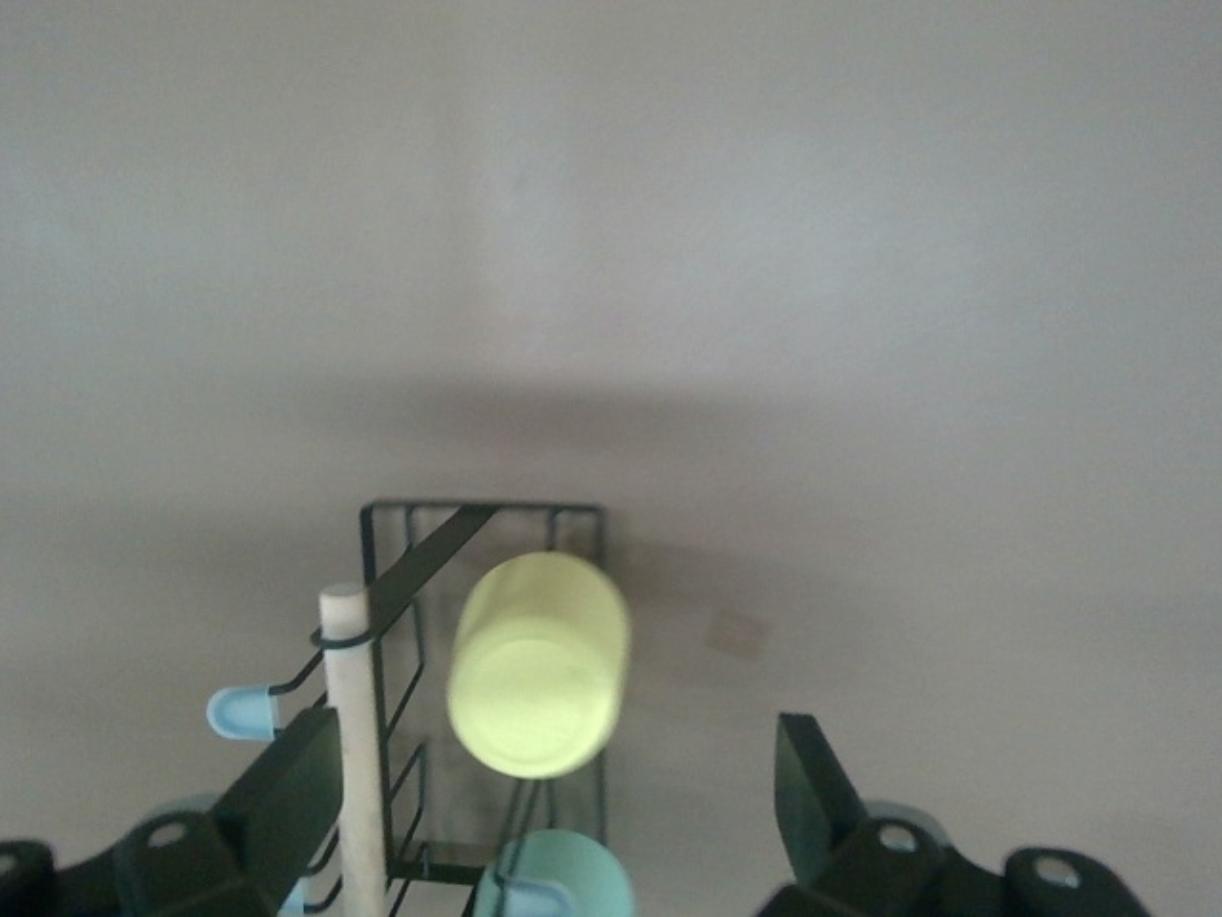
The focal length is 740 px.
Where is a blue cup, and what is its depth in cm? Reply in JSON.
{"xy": [243, 711], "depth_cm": 25.9}
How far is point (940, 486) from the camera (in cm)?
37.3
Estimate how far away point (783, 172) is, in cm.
35.4
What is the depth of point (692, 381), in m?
0.376
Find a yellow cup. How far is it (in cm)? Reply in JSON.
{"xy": [545, 629], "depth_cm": 26.0}
